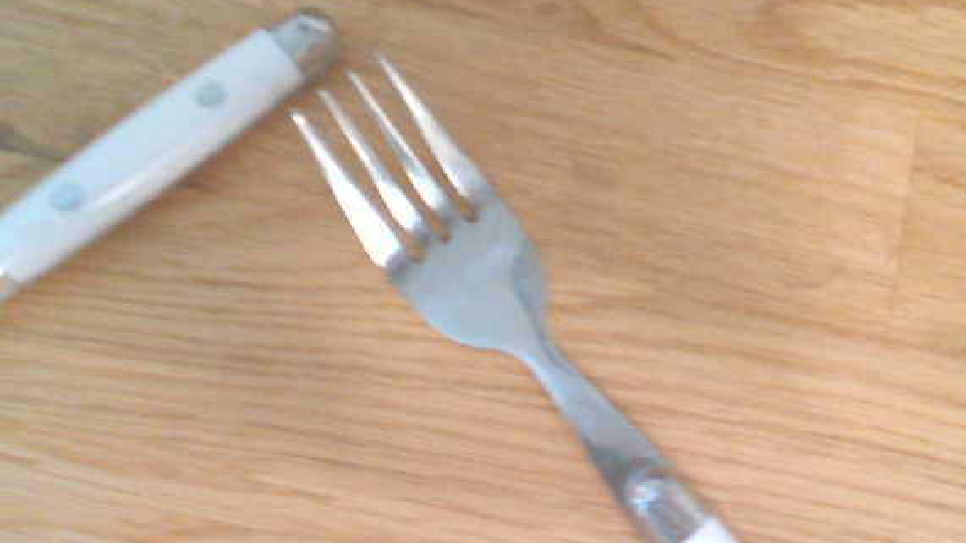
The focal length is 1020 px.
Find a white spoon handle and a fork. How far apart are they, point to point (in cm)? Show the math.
White spoon handle: at (144, 153), depth ≈ 19.3 cm
Fork: at (493, 288), depth ≈ 20.6 cm
Gap across the image ≈ 7.0 cm
Depth gap = 20.6 − 19.3 = 1.3 cm
Distance = √(gap across the image² + depth gap²) = √(7.0² + 1.3²) = 7.1 cm
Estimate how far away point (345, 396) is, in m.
0.199
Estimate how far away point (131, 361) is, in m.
0.198
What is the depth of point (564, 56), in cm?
22.1
